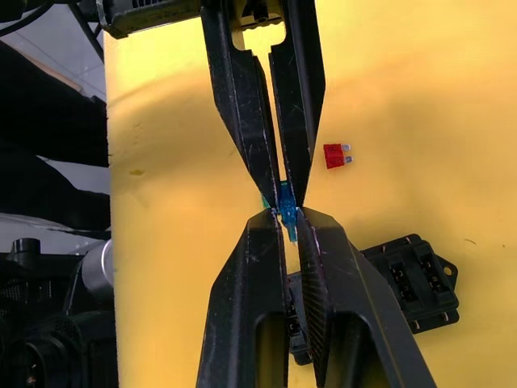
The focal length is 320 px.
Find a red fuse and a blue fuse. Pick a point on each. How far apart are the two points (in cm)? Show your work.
Red fuse: at (337, 156), depth ≈ 21.7 cm
Blue fuse: at (287, 204), depth ≈ 9.9 cm
Offset in the image plane ≈ 5.4 cm
Depth offset = 21.7 - 9.9 = 11.8 cm
Distance = √(offset in the image plane² + depth offset²) = √(5.4² + 11.8²) = 13.0 cm
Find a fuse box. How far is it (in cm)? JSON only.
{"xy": [404, 279], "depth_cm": 16.9}
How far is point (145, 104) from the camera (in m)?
0.315
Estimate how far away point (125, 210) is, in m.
0.275
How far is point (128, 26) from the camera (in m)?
0.117
